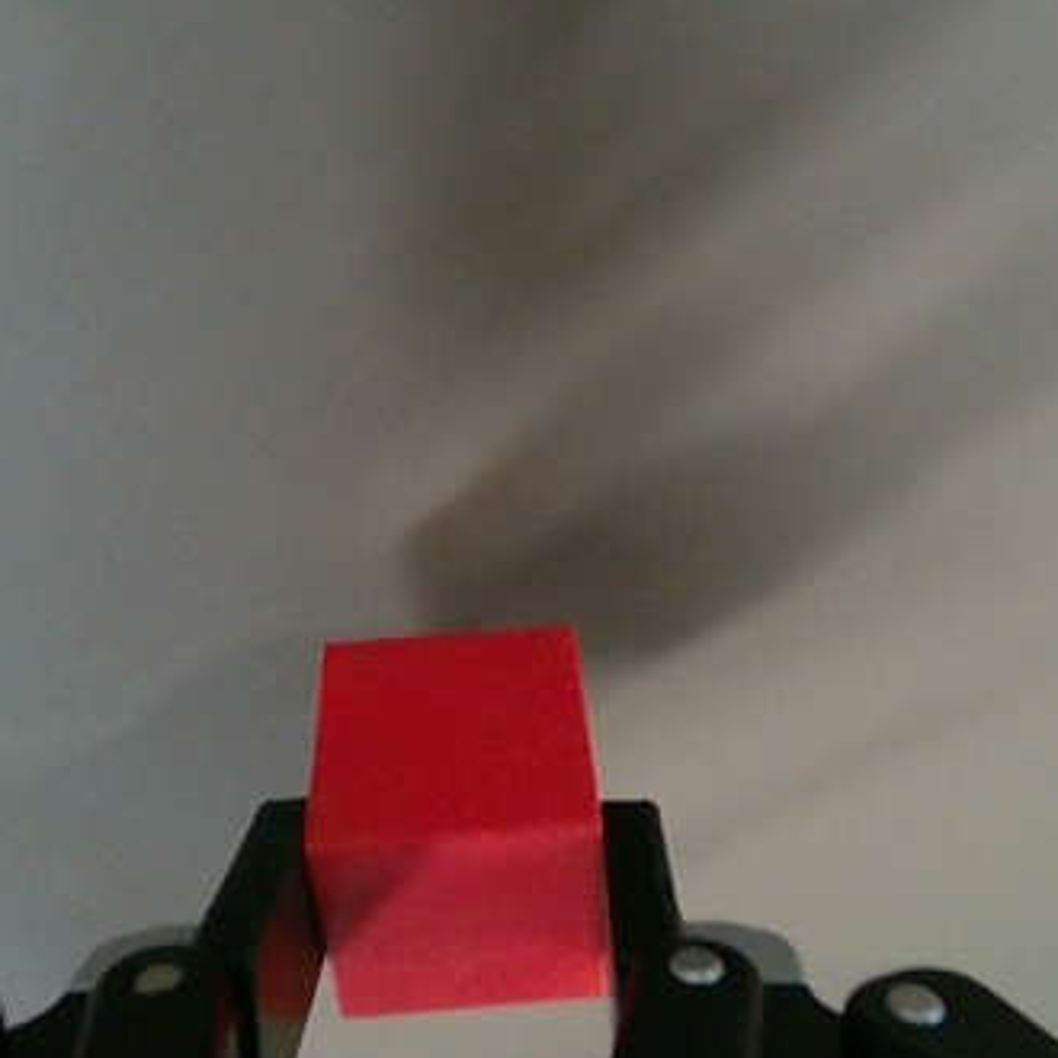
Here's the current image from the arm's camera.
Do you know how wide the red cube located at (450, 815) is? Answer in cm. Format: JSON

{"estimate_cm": 3.4}

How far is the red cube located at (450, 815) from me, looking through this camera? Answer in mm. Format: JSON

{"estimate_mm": 143}

